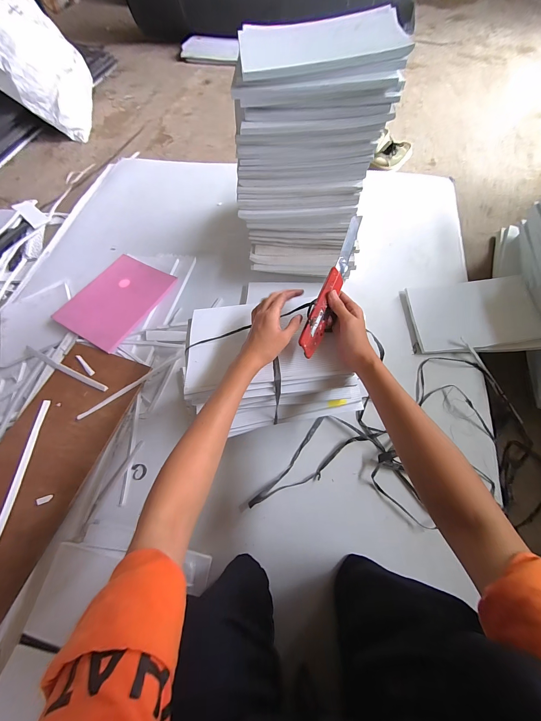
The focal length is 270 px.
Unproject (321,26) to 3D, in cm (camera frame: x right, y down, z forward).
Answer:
(8.8, -58.2, 47.4)

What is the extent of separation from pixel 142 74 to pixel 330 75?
81.15 inches

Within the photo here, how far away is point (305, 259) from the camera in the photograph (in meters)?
0.716

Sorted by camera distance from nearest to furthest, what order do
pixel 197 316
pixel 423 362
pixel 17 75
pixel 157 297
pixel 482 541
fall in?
pixel 482 541
pixel 197 316
pixel 423 362
pixel 157 297
pixel 17 75

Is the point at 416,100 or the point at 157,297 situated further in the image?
the point at 416,100

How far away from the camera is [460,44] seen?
1576 millimetres

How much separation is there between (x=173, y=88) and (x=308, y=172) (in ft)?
5.675

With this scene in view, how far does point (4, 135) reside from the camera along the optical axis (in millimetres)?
1264

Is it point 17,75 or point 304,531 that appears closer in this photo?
point 304,531

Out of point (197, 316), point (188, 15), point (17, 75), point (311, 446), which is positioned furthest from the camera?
point (188, 15)

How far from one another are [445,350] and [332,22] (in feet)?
2.212

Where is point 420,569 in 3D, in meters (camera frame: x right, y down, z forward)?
(0.270, 0.378, 0.491)

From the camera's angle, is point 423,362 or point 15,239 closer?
point 423,362

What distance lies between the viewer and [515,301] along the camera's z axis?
0.670 m

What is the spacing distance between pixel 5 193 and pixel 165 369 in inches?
53.22

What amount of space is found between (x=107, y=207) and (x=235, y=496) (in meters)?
1.116

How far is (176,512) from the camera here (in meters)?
0.278

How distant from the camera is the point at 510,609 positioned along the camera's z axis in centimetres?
19.3

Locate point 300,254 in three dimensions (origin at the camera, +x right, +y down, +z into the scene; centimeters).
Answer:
(8.0, -27.8, 71.1)

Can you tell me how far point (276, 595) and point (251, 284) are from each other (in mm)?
711

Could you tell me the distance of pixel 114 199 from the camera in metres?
1.055

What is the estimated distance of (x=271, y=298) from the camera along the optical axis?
16.47 inches

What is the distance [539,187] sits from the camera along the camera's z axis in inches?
40.44
